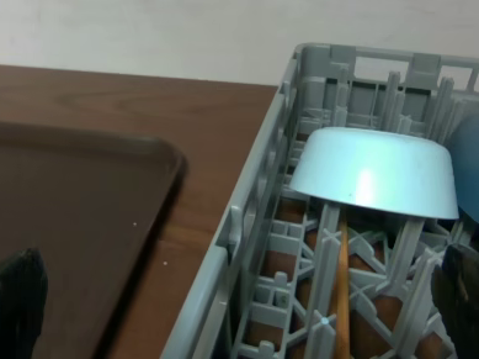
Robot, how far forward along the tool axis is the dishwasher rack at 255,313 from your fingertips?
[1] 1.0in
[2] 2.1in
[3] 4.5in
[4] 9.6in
3
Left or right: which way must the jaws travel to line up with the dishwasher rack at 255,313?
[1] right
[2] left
1
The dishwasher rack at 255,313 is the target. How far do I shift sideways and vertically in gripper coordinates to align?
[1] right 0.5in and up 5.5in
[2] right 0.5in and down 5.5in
2
